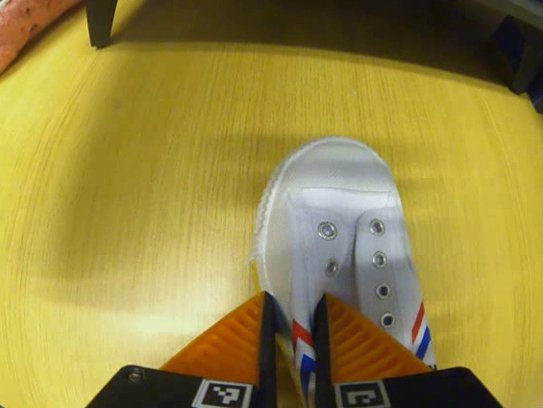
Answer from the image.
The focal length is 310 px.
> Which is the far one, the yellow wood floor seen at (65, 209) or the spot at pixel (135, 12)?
I'd go with the spot at pixel (135, 12).
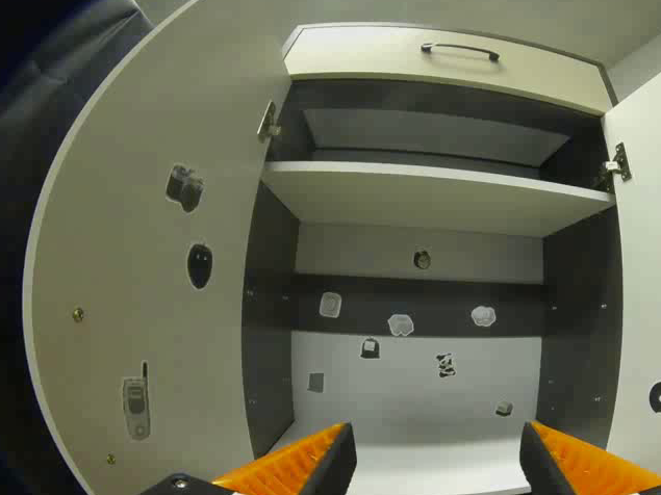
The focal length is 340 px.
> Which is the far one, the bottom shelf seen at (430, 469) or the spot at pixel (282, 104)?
I'd go with the spot at pixel (282, 104).
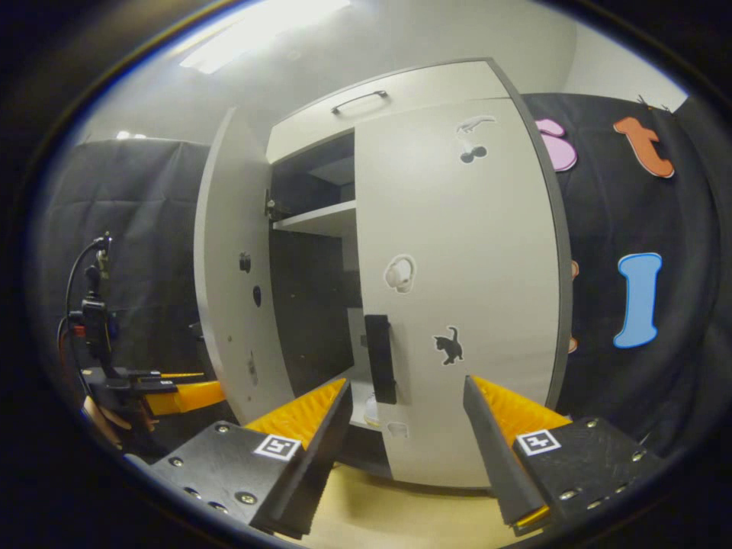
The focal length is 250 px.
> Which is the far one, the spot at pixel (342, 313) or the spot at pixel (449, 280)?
I'd go with the spot at pixel (342, 313).
